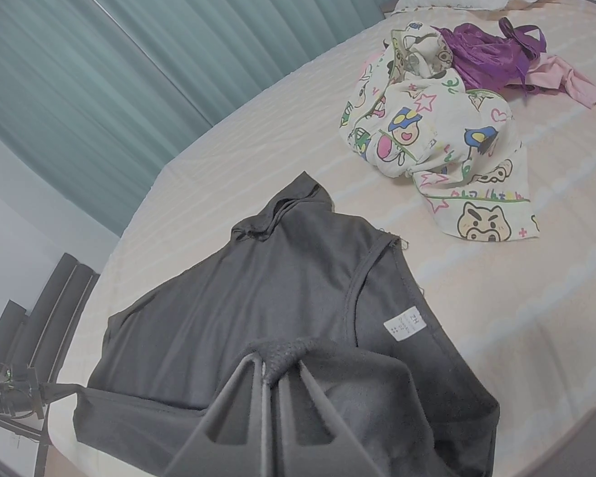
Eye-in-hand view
closest between the surface at <308, 272> and the surface at <139, 241>: the surface at <308, 272>
farther item, the surface at <99, 312> vs the surface at <396, 91>: the surface at <99, 312>
estimated depth of the surface at <158, 166>: 164.6 centimeters
which farther the surface at <308, 97> or the surface at <422, 337>: the surface at <308, 97>
distance between the surface at <422, 337> and the surface at <139, 241>: 81.5 centimeters
